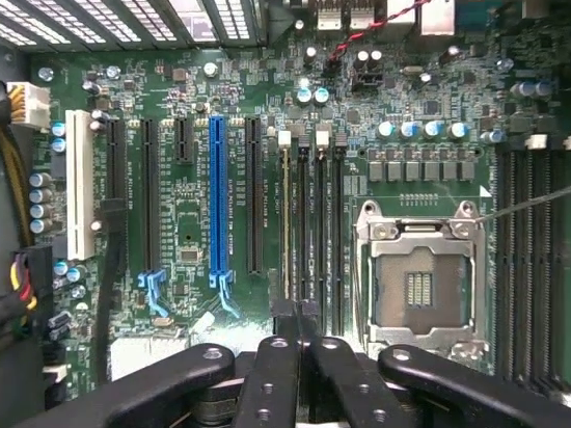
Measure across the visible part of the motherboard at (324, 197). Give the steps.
Physical size ≈ 30.8 cm
Opposite edges: (32, 210), (557, 188)
Size in the image = √((557 − 32)² + (210 − 188)²) = 525 px
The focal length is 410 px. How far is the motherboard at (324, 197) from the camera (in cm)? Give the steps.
Distance = focal length × physical size ÷ size in the image = 410 × 30.8 ÷ 525 = 24.1 cm
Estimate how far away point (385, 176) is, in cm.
23.7
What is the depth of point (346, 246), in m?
0.240
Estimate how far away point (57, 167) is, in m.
0.243
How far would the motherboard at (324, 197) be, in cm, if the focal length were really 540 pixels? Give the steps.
Distance = focal length × physical size ÷ size in the image = 540 × 30.8 ÷ 525 = 31.7 cm
